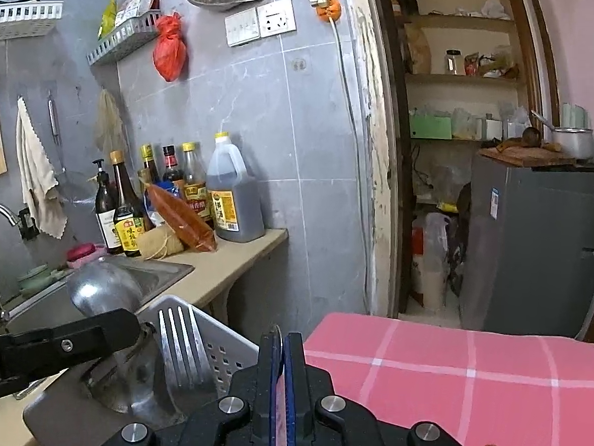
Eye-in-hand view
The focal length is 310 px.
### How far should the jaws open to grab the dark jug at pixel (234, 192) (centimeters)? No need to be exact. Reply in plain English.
It measures about 12 cm.

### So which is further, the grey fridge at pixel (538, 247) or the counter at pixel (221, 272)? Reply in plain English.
The grey fridge is more distant.

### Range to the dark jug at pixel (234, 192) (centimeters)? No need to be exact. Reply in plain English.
Somewhere near 65 cm.

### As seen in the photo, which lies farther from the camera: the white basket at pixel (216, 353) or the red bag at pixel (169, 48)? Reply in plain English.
The red bag, it's more distant.

